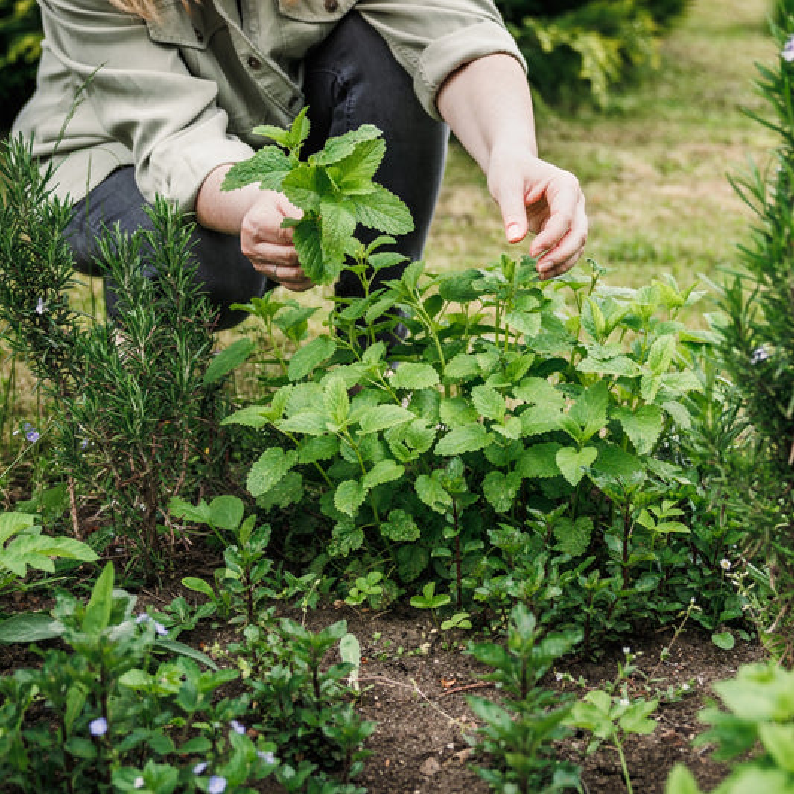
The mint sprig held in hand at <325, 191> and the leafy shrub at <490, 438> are twenty-six centimetres apart.
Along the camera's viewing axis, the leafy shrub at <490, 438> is one hundred twenty-five centimetres out.
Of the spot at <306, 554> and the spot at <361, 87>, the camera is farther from the spot at <361, 87>.
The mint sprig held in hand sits one hundred twenty-four centimetres from the camera.
